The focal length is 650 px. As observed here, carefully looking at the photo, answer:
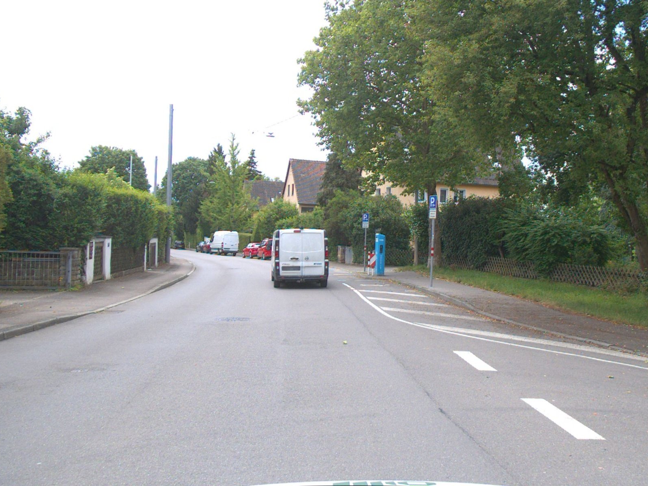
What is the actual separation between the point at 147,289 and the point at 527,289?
11.6 meters

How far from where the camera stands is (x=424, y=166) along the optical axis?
2850 cm

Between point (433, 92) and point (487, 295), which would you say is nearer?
point (433, 92)

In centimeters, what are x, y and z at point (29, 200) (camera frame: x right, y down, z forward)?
(-808, -112, 1831)

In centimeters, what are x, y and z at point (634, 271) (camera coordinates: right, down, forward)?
(1047, 91, 2164)

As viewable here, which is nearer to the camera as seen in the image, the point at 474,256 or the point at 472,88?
the point at 472,88

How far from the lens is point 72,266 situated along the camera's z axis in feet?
61.9

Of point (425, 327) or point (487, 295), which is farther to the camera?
point (487, 295)

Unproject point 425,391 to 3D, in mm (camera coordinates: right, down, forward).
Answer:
(1074, 1499, 6923)

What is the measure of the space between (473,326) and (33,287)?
1248cm

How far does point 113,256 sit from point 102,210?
3109 millimetres

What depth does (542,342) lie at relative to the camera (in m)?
11.0

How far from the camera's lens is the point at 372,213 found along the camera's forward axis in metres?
42.0

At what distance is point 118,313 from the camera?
14641mm

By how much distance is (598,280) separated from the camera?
2336 cm

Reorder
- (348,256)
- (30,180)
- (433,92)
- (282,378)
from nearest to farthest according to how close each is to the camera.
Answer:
(282,378), (433,92), (30,180), (348,256)

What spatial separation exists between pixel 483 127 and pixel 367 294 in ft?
23.5

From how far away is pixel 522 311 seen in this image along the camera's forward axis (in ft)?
48.9

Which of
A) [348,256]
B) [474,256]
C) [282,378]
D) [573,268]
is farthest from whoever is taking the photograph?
[348,256]

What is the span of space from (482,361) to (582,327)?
181 inches

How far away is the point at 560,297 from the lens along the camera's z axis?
17882mm

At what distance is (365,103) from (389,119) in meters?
2.09

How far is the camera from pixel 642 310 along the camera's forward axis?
52.3ft
